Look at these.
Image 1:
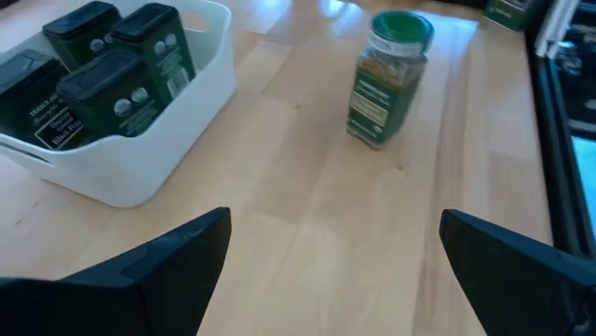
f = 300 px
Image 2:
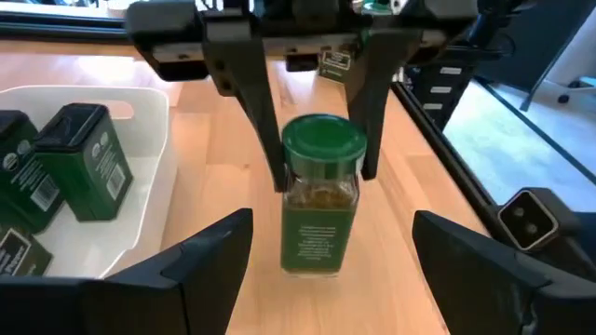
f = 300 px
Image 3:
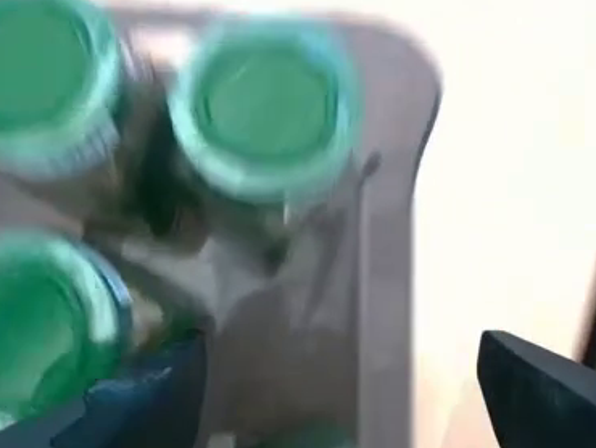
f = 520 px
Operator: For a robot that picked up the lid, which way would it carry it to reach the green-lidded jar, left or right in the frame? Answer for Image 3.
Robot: left
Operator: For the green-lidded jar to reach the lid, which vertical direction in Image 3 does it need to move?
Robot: up
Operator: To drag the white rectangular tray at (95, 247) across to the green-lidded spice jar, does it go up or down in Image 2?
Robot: up
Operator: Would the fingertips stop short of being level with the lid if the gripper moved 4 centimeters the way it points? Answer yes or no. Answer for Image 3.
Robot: No
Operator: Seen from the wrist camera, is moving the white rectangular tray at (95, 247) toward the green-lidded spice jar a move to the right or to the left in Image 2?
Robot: right
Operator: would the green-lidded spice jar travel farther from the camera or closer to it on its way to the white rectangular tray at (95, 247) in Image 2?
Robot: farther
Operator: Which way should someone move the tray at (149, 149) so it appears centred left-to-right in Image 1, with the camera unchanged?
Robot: right
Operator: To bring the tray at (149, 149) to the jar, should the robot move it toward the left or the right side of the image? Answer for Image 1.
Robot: right
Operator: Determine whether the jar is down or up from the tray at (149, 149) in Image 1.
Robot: up
